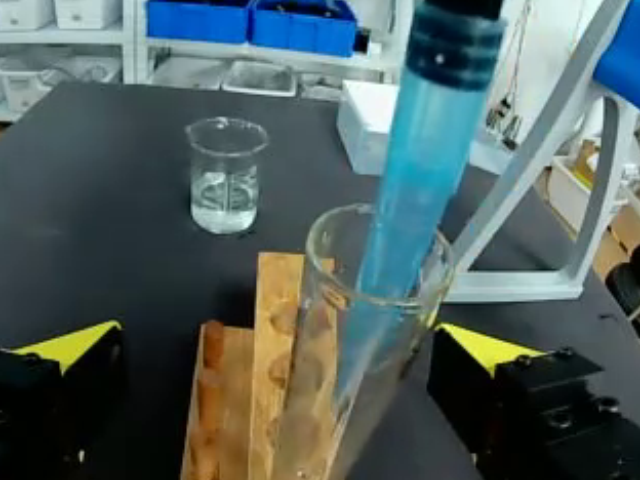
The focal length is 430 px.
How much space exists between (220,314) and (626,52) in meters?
0.324

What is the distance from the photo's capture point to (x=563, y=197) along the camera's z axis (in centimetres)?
198.1

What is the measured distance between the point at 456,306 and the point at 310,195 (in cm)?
18.2

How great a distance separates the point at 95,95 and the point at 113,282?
37.9cm

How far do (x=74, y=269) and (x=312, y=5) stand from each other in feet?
6.479

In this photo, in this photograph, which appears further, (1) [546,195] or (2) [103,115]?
(1) [546,195]

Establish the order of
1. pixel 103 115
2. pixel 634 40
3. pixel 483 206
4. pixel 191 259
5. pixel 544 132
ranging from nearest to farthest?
pixel 634 40 < pixel 544 132 < pixel 483 206 < pixel 191 259 < pixel 103 115

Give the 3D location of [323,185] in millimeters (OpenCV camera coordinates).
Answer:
(3, -57, 453)

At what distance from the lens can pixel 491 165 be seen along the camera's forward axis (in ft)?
1.676

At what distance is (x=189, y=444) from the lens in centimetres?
20.9

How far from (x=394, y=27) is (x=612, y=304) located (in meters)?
1.973

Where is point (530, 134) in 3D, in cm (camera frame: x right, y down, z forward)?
(14.7, -6.8, 26.8)

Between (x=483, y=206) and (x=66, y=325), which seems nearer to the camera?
(x=66, y=325)

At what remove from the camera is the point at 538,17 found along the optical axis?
2.083m

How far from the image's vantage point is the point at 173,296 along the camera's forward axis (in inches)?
12.00

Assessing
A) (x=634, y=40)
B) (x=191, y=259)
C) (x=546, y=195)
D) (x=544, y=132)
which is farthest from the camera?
(x=546, y=195)

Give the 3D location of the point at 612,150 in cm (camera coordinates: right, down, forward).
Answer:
(22.4, -5.8, 27.0)

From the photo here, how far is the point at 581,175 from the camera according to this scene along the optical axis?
73.94 inches

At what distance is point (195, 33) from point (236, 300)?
152.2cm

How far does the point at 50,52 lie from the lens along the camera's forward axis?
1722mm

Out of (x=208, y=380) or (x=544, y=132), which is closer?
(x=208, y=380)

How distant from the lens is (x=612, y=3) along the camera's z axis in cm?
20.0

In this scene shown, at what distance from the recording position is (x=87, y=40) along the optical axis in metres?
1.497
